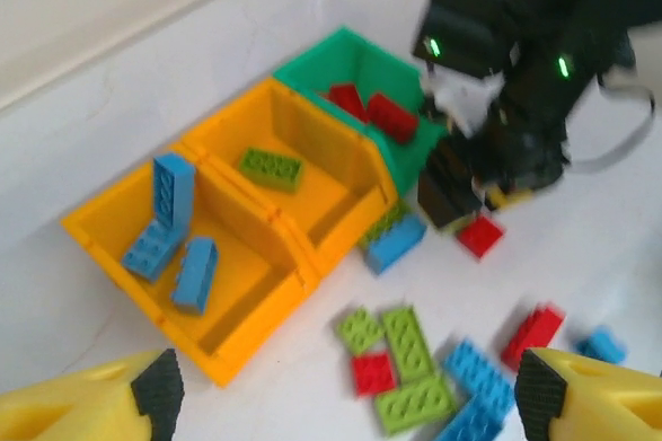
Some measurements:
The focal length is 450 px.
For the blue brick near x=471, y=370 to stay on its side of the gripper but get farther away, must it move right or left in the camera's view? right
For the shortest reach from an image edge to the blue brick near x=471, y=370, should the arm enter from the left or right edge? right
With 12 o'clock as straight ahead, which is closer to the direction of the red lego near x=539, y=328 for a viewer at the camera looking where it looks: 9 o'clock or 3 o'clock? 3 o'clock
